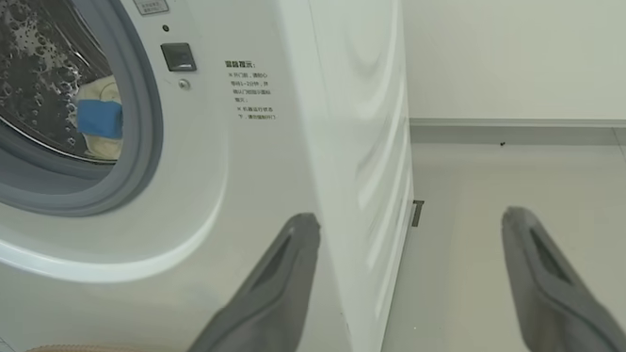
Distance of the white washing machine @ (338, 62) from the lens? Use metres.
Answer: 0.416 m
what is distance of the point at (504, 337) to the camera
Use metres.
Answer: 0.637 m
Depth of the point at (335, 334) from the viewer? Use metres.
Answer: 0.507 m
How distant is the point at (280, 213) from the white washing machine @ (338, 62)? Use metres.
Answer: 0.142 m
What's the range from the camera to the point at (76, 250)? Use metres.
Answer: 0.577 m
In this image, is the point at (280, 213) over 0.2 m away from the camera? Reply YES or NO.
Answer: YES
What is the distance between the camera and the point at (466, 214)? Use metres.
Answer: 0.865 m
